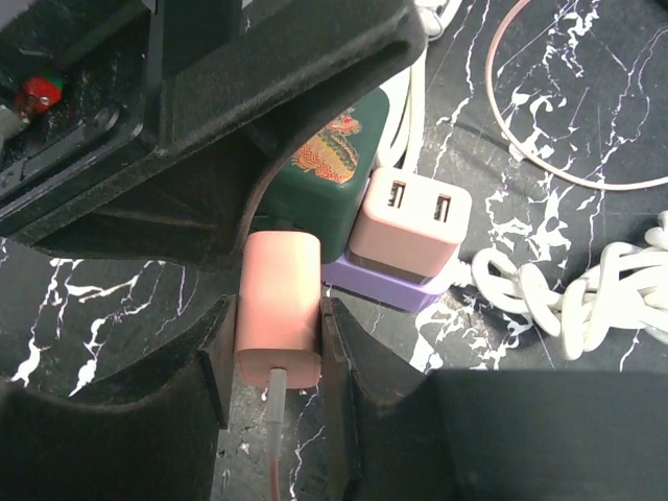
The distance separating the beige adapter seen at x=410, y=227 and the green block seen at x=312, y=198 is roughly 4 cm.
The camera is separated from the beige adapter seen at x=410, y=227 by 17 cm.
A gripper closing on the beige adapter seen at x=410, y=227 needs an opening of about 4 cm.
The z-distance from the camera to the green block seen at x=312, y=198 is 16 cm.
